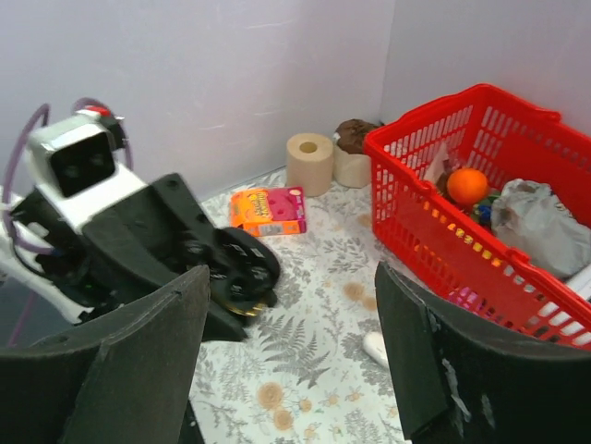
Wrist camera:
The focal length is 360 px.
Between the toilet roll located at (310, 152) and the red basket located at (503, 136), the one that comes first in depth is the red basket.
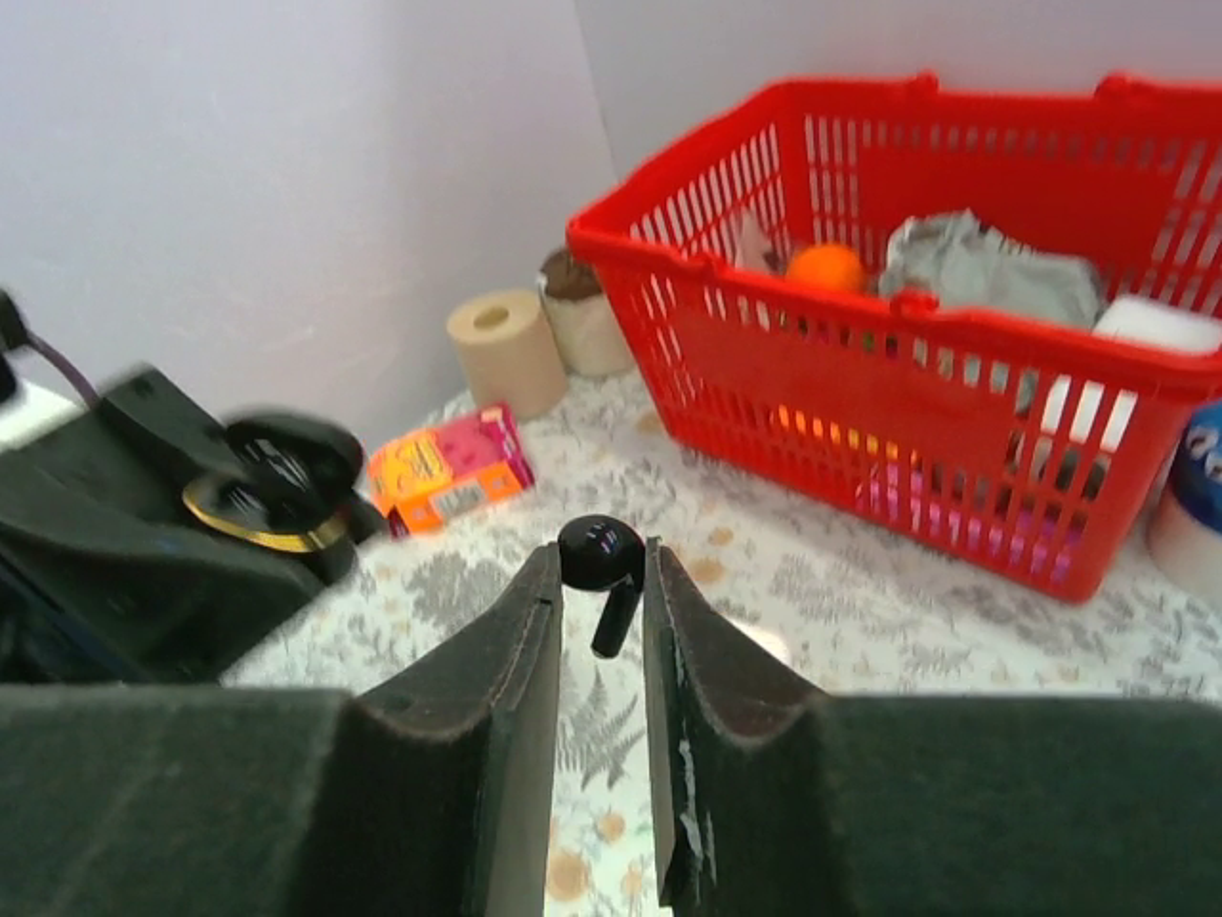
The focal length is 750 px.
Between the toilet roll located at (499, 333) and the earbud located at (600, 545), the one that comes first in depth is the earbud.
